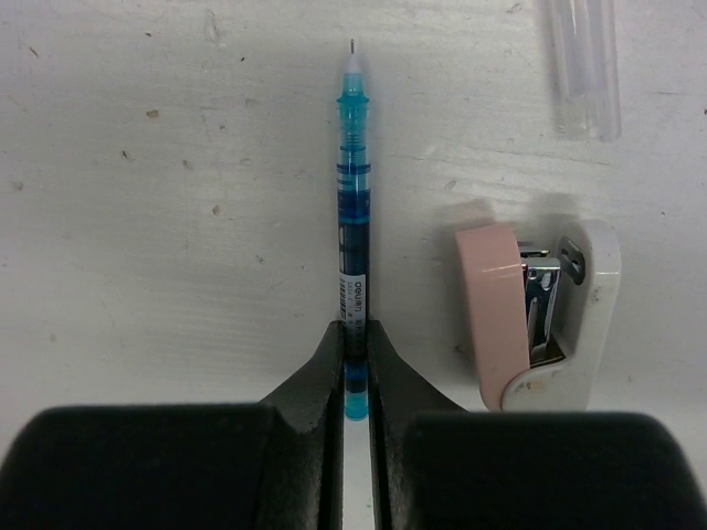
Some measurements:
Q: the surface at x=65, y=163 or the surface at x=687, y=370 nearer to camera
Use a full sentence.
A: Comparing the surface at x=65, y=163 and the surface at x=687, y=370, the smaller distance from the camera belongs to the surface at x=65, y=163.
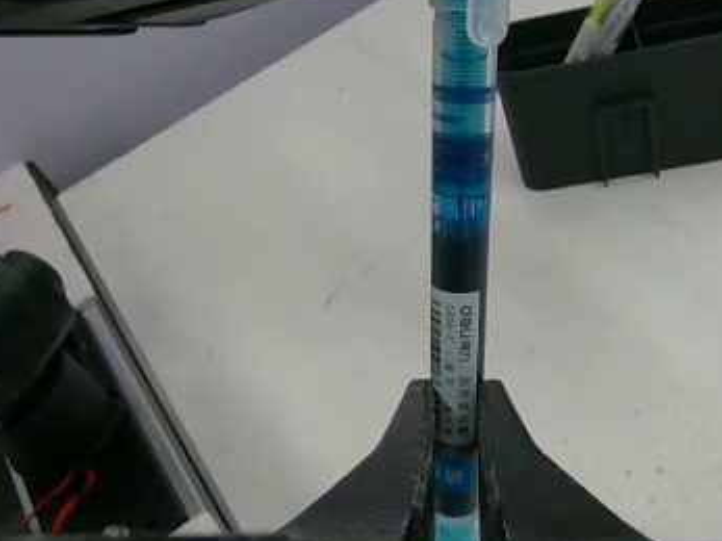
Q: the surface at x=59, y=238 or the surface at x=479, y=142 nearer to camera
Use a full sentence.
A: Comparing the surface at x=59, y=238 and the surface at x=479, y=142, the smaller distance from the camera belongs to the surface at x=479, y=142.
